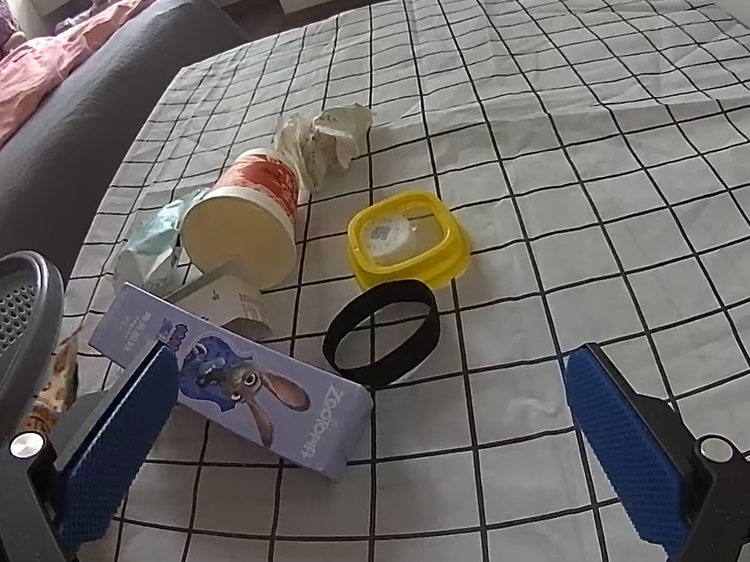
1. Would the claim 'the yellow lid sits to the left of the paper cup from the camera's view' be a mistake?
Yes
2. If the yellow lid were shoved straight toward the paper cup, which way would it slide in the camera's view, right or left?
Left
